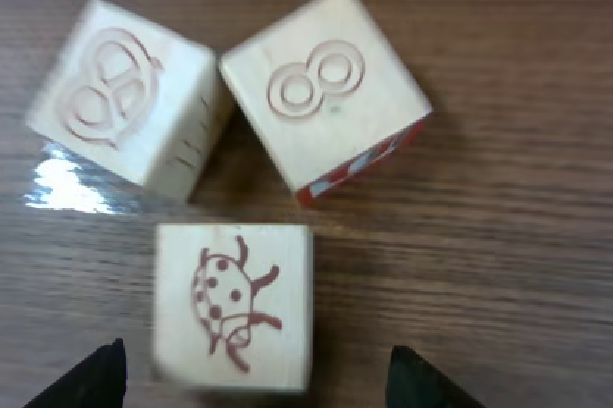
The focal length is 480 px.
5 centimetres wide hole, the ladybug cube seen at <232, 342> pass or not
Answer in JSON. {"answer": true}
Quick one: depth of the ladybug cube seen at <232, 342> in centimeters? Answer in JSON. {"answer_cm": 8.7}
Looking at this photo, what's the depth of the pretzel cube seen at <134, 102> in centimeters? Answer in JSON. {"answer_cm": 9.4}
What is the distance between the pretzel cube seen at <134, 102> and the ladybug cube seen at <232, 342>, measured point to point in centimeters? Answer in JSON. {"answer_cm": 5.0}
